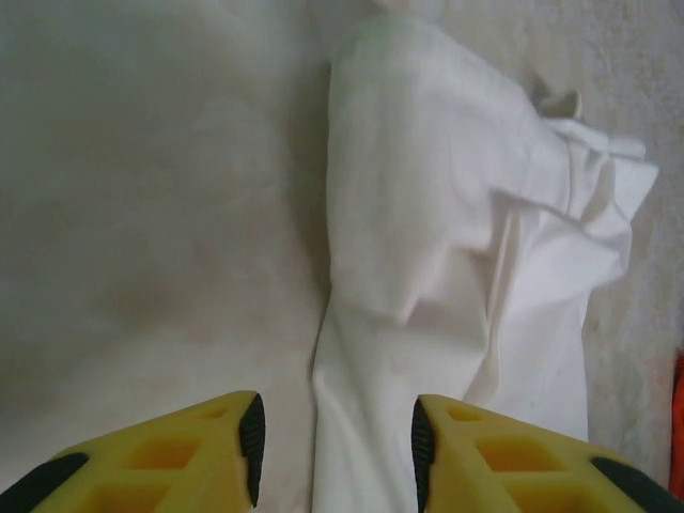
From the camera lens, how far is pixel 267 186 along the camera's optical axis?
0.136 meters

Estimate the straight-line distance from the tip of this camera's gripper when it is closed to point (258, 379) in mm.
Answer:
47

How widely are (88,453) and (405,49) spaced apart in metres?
0.122

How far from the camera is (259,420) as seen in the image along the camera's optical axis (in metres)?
0.090

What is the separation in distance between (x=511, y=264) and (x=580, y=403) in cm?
16.8

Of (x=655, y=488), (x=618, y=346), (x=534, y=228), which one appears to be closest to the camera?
(x=655, y=488)

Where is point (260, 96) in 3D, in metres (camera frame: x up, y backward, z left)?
(0.052, -0.134, 0.024)

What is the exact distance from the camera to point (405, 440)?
0.143 m

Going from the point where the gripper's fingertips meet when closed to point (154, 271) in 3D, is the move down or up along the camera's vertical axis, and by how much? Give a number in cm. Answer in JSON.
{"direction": "up", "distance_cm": 3.1}

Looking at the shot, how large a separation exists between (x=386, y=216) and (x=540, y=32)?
0.204 metres

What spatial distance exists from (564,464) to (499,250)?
0.342 ft

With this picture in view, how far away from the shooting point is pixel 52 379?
0.326ft

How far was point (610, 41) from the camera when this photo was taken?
321mm

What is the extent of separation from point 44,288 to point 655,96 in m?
0.497

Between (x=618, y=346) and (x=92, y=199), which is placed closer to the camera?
(x=92, y=199)

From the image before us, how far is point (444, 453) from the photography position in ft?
0.231

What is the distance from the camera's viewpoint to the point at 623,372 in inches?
13.16

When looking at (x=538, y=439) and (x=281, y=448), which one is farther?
(x=281, y=448)

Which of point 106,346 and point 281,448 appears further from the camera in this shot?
point 281,448

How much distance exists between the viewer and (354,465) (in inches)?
5.74

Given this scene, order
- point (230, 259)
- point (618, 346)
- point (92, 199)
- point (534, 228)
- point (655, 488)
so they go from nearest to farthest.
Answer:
point (655, 488) < point (92, 199) < point (230, 259) < point (534, 228) < point (618, 346)

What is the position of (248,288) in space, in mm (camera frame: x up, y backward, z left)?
(-9, -131, 27)

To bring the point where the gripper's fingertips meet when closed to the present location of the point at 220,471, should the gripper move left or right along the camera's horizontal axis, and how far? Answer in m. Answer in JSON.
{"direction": "left", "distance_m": 0.018}

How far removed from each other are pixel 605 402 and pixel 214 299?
0.317 meters

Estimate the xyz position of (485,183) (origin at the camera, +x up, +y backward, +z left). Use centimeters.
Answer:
(2.7, -14.8, -5.3)

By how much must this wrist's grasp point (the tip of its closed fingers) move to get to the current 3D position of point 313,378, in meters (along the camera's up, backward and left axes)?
(-0.007, -0.052, 0.008)

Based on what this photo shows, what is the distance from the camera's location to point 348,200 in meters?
0.129
